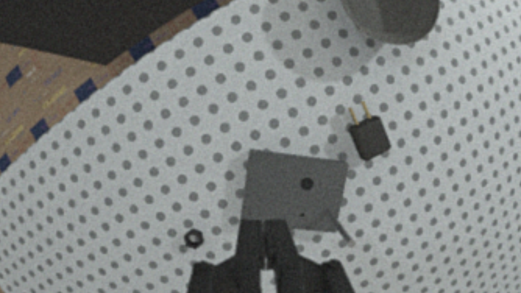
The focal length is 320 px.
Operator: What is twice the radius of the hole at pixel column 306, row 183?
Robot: roughly 1 cm
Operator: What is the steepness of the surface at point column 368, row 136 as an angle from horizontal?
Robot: roughly 1°
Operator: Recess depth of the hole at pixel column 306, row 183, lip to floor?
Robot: roughly 1 cm
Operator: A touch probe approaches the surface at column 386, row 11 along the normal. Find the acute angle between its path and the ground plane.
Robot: roughly 90°
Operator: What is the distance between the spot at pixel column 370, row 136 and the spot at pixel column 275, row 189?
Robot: roughly 9 cm
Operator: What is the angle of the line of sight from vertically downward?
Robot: roughly 8°
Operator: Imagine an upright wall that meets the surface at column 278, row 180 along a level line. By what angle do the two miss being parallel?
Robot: roughly 90°
